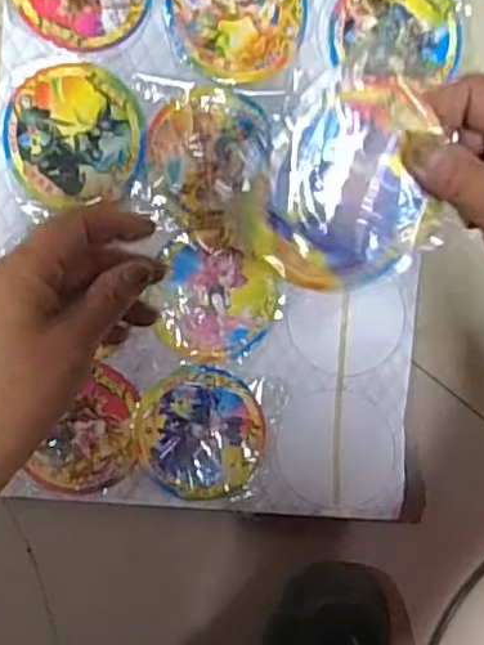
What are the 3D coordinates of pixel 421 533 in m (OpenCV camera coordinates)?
(0.144, 0.171, 0.593)

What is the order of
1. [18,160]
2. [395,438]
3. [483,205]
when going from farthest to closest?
[395,438] > [18,160] > [483,205]

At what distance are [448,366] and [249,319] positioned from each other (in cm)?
16.3

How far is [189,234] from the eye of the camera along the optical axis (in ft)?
1.770

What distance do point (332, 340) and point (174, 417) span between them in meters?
0.134

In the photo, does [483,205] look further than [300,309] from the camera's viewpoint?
No

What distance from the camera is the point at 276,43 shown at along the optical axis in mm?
548

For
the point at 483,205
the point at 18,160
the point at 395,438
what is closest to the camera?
the point at 483,205

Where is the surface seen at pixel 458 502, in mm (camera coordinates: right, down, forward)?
(174, 147, 598)

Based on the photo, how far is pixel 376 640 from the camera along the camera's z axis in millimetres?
545

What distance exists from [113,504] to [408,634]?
0.876 feet

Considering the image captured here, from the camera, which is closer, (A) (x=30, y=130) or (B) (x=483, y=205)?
(B) (x=483, y=205)

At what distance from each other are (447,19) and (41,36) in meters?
0.290

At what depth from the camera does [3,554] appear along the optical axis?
52.3cm

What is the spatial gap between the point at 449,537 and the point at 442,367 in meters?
0.140

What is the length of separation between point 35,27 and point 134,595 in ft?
1.366

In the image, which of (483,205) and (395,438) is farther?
(395,438)

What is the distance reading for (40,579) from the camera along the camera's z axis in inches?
20.98

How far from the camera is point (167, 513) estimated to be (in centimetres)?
54.0

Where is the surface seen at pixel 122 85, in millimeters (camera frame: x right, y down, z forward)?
(-84, -162, 524)

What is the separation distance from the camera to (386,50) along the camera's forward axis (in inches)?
22.31

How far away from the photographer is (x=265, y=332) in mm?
556

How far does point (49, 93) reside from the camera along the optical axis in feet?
1.692
